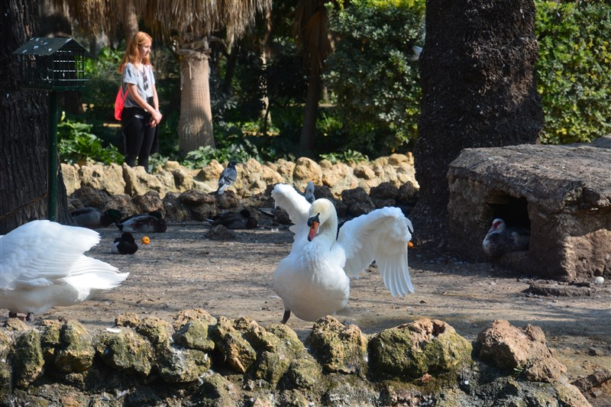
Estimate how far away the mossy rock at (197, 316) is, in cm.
803.8
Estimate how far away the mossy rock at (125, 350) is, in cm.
734.2
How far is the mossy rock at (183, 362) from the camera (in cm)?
742.1
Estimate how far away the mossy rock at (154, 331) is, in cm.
755.7
